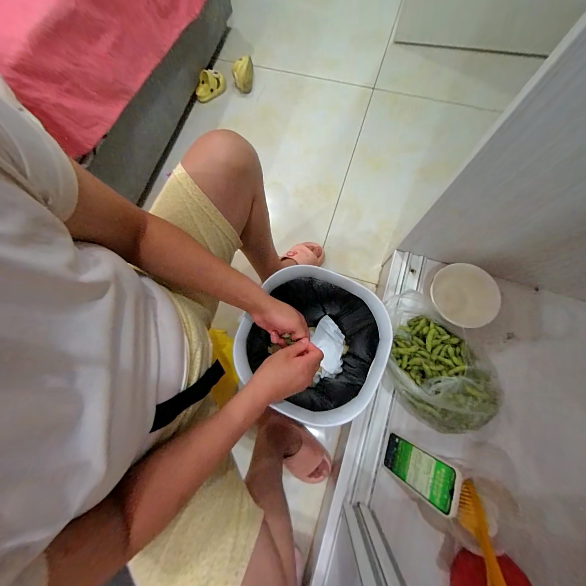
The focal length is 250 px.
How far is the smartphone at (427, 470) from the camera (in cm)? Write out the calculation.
Edges: (387, 442), (458, 501)
True span across the view: about 18.0 cm
Span in the image = sqrt((458 - 387)^2 + (501 - 442)^2) = 92 px
Distance from the camera = focal length * true span / span in the image = 250 * 18.0 / 92 = 48.9 cm
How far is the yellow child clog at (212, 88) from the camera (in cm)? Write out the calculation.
Edges: (205, 69), (205, 103)
True span across the view: about 13.5 cm
Span in the image = 103 - 69 = 34 px
Distance from the camera = focal length * true span / span in the image = 250 * 13.5 / 34 = 99.3 cm
